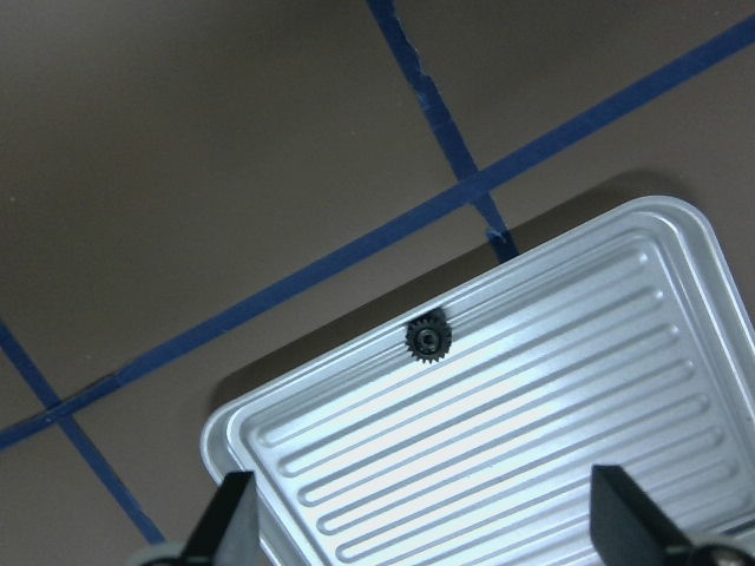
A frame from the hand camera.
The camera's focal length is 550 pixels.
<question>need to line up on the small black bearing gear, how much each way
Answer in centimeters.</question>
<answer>Right 1.0 cm, up 2.4 cm.</answer>
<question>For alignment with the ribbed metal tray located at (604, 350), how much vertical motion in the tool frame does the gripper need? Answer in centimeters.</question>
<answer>Up 1.5 cm.</answer>
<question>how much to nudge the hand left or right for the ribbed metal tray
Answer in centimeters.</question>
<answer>Right 9.4 cm.</answer>
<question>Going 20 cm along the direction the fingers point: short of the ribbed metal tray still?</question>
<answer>No.</answer>
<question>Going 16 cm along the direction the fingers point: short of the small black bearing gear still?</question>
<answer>No.</answer>
